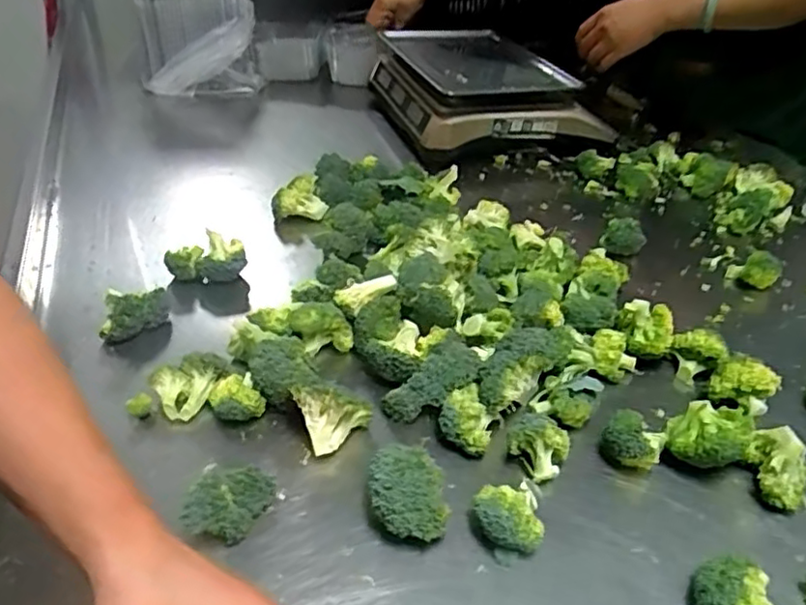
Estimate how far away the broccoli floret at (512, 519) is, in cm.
47.4
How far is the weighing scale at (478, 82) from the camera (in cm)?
110.1
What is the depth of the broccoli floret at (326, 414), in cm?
51.8
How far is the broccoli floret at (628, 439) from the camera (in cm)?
53.8
